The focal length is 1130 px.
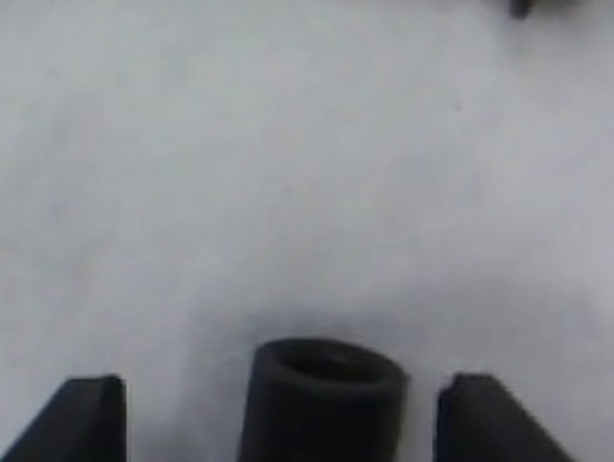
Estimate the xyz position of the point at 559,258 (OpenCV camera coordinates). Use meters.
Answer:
(0.029, 0.003, 0.133)

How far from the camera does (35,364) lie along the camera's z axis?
140 millimetres

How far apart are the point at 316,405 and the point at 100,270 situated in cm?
3.2

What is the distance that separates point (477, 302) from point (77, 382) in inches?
1.89

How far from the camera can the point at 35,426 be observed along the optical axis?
4.08 inches

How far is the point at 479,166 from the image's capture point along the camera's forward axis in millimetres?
131

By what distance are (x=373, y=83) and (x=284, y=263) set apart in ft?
0.08

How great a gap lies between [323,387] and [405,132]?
31 mm

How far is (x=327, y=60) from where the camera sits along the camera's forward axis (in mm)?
130

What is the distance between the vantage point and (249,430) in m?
0.13

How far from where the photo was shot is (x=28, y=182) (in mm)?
135

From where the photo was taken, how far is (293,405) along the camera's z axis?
0.403 feet

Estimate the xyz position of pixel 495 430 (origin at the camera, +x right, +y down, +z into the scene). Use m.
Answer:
(0.017, 0.018, 0.106)

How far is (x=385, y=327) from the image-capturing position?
13.6cm

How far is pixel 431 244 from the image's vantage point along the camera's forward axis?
133 millimetres

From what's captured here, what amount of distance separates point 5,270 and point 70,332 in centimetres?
1.1

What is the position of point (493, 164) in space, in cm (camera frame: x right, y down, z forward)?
(2.1, -0.8, 13.1)
